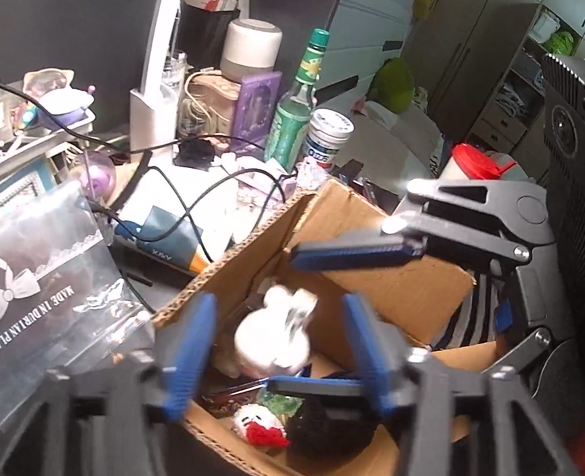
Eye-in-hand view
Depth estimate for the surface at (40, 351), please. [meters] Close to 0.197 meters.
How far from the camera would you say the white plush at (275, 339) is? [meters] I'd say 0.226 meters.
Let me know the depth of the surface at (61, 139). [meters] I'd estimate 0.203 meters.
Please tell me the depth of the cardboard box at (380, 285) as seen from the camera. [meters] 0.234 meters or so.
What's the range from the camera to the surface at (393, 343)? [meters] 0.088 meters from the camera.
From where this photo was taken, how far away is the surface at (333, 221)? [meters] Approximately 0.239 meters.
